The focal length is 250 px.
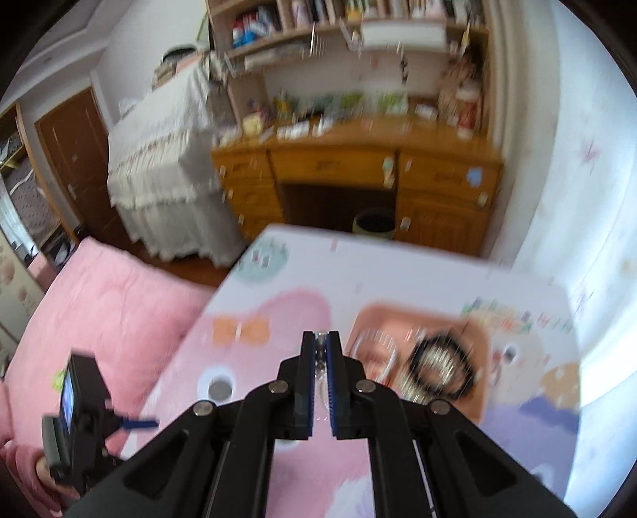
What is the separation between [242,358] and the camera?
329mm

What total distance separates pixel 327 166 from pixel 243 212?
0.565m

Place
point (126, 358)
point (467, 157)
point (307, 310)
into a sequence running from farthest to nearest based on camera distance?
point (467, 157) > point (126, 358) > point (307, 310)

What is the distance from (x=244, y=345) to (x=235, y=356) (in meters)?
0.022

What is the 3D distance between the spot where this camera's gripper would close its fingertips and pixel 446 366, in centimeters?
20.2

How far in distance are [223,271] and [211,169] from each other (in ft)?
1.968

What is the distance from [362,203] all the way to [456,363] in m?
1.159

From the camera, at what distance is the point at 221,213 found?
1232 millimetres

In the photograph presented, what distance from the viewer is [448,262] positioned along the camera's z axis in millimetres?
384

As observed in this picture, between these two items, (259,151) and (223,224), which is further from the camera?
(223,224)

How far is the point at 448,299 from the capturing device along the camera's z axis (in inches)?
13.26

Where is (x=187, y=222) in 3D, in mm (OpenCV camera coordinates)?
(-795, -313, 1290)

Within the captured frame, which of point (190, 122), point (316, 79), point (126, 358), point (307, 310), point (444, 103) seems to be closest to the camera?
point (307, 310)

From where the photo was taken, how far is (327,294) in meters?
0.384

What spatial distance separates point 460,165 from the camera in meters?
0.593

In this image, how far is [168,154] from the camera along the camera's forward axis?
0.977 m

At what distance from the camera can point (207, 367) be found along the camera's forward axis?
0.323 meters

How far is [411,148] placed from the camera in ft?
2.079

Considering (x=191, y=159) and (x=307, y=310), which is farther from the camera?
(x=191, y=159)

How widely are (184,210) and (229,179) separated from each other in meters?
0.395

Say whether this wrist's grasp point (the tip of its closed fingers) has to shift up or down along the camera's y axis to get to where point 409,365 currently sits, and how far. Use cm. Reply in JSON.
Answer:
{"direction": "down", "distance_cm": 7.0}

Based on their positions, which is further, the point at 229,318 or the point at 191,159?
the point at 191,159

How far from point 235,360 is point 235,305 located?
0.339ft

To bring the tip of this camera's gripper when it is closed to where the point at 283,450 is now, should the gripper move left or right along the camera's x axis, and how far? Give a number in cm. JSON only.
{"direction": "left", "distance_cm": 4.4}

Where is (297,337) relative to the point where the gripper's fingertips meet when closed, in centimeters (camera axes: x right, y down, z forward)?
(-3.3, 5.4, 21.1)

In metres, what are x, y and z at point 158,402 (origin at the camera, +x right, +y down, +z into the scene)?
(-0.257, 0.204, 0.286)

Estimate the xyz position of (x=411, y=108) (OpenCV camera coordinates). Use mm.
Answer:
(445, -807, 922)
